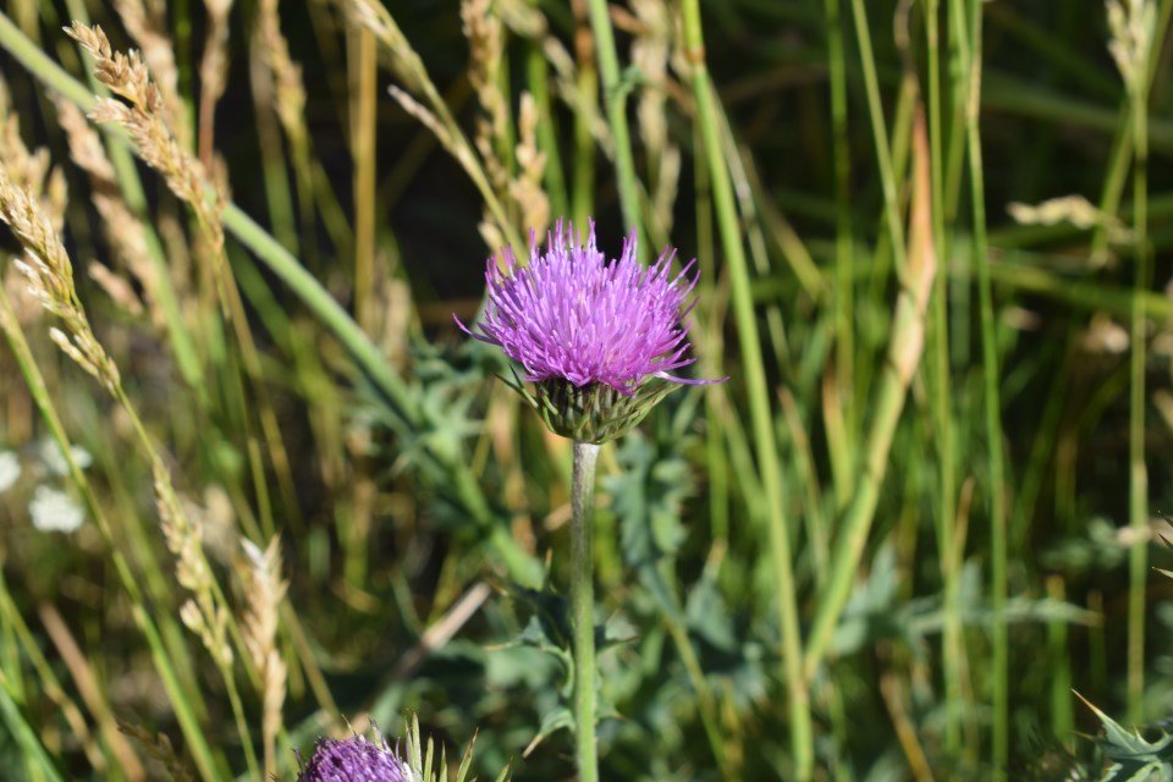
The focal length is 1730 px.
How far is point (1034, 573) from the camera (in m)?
0.43
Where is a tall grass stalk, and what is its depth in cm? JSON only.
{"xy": [882, 416], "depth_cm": 36.3}
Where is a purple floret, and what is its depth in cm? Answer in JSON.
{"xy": [589, 313], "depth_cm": 25.8}
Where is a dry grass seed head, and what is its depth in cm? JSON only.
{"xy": [191, 570], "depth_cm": 29.4}
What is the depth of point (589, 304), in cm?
25.9
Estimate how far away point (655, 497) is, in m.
0.35
